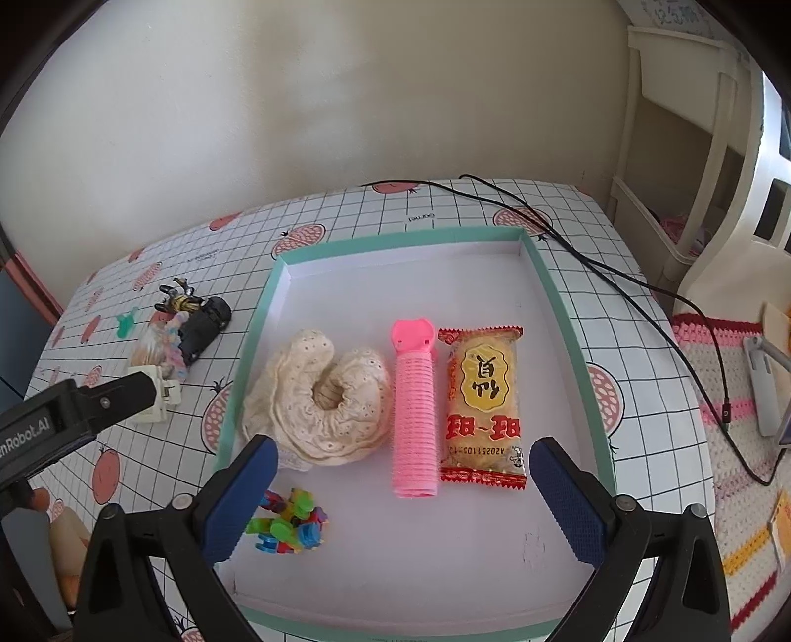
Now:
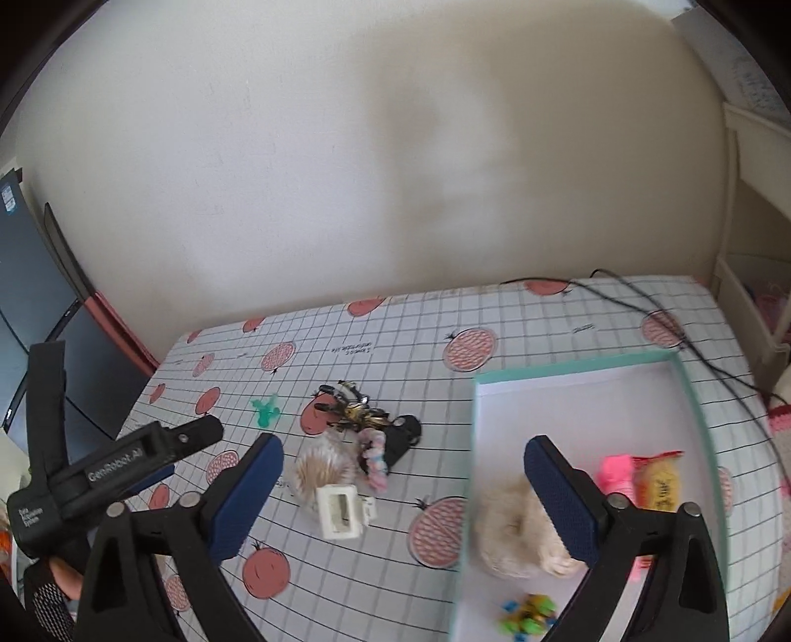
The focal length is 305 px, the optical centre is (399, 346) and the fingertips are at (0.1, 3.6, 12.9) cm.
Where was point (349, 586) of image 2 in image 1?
[155, 479]
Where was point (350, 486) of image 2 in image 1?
[152, 366]
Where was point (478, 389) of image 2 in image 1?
[285, 269]
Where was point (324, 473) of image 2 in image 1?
[144, 361]
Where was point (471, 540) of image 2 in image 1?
[236, 414]
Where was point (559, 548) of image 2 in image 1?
[311, 421]
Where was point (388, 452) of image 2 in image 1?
[192, 333]
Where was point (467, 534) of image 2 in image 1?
[232, 408]
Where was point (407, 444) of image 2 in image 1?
[216, 329]
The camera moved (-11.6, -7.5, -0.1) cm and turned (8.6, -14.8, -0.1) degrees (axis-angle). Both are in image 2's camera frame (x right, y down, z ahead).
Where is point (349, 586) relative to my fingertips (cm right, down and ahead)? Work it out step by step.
Same point in image 1: (155, 479)
Lens distortion: too large to triangulate
Depth ≈ 21.2 cm
Right of the camera ≈ -4.6 cm
Down from the camera ≈ 22.0 cm
From the fingertips = (right, down, depth) - fingertips = (-4.6, 22.0, 21.2) - (0.1, 3.6, 12.9) = (-4.7, 18.4, 8.3) cm
If I closed now, would that point be between the fingertips? no
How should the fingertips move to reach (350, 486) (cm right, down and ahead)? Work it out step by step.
Same point in image 1: (152, 366)
Lens distortion: too large to triangulate
Depth ≈ 25.2 cm
Right of the camera ≈ -4.5 cm
Down from the camera ≈ 12.7 cm
From the fingertips = (right, down, depth) - fingertips = (-4.5, 12.7, 25.2) - (0.1, 3.6, 12.9) = (-4.6, 9.1, 12.3) cm
If I closed now, would that point be between the fingertips? no
